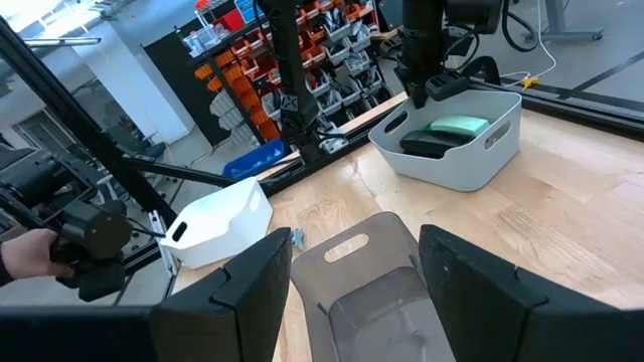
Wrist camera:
[request] would 70 centimetres of forward travel leave the gripper short of the white oval plastic bin @ 470,164
[reply] no
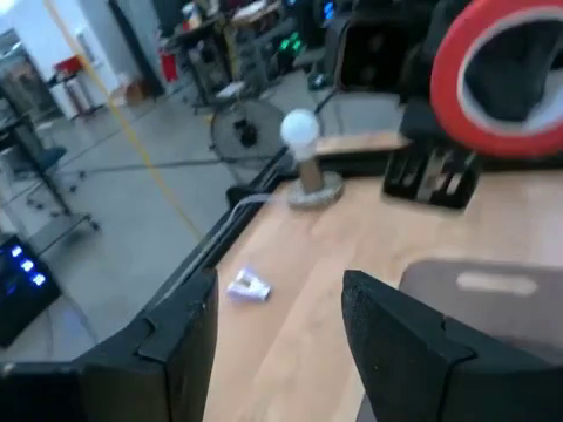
[request] would 8.6 centimetres of forward travel leave the gripper short of the roll
[reply] no
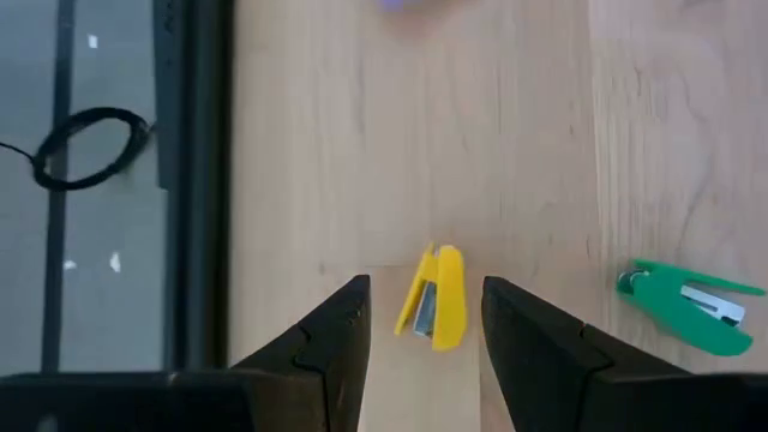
[request] would 3.8 centimetres of forward travel leave the gripper short of the stapler @ 436,292
[reply] no
